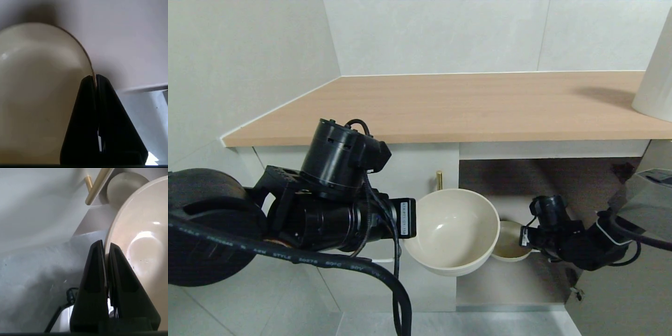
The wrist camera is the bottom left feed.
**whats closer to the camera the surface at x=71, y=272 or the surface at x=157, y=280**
surface at x=157, y=280

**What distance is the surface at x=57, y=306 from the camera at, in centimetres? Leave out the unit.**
75

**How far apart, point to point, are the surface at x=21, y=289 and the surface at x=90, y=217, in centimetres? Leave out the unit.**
46

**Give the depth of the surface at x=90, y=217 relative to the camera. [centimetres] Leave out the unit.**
71

